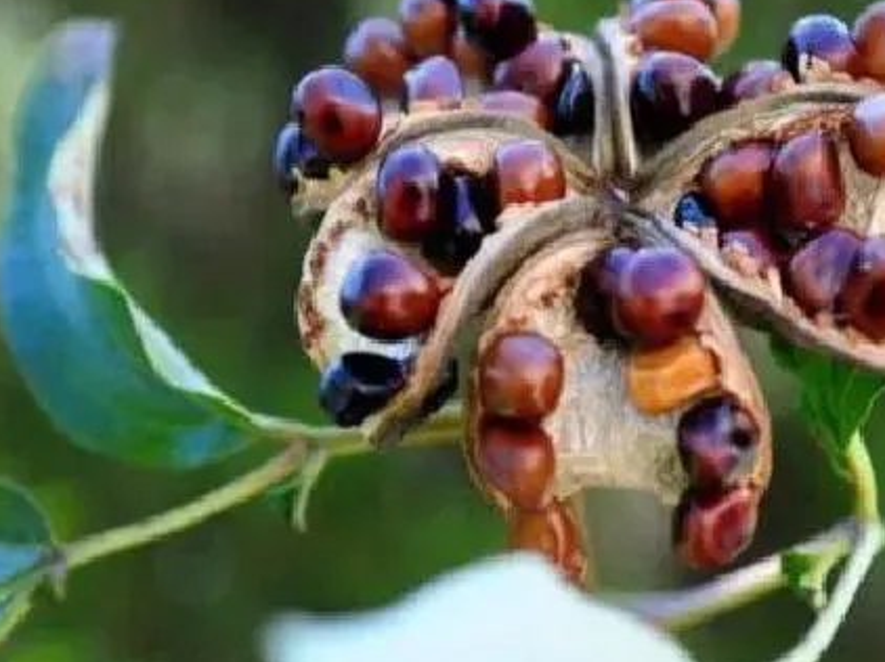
Figure out whether the green leaf near (82, 290) or the open seed pod near (829, 223) is nearer the camera. Reply in plain English.

Weighing the open seed pod near (829, 223) against the green leaf near (82, 290) for camera distance, the nearer is the open seed pod.

Camera distance of the green stem near (185, 512)? Roughly is fine. Reply in plain English.

In camera coordinates, the green stem near (185, 512) has a depth of 370 mm.

Give me the range from the camera to the star-shaped seed pod near (619, 233). Roughly is fine. Reply in plain English.

The camera depth at the star-shaped seed pod near (619, 233) is 332 mm.

how far the star-shaped seed pod near (619, 233) from the open seed pod near (829, 223)
Roughly is fine. Reply in plain English.

The vector from the star-shaped seed pod near (619, 233) to the open seed pod near (829, 223) has a length of 19 mm.

Let me know the depth of pixel (571, 407). Roughly is fine. Reply in plain English.

Looking through the camera, pixel (571, 407) is about 321 mm away.

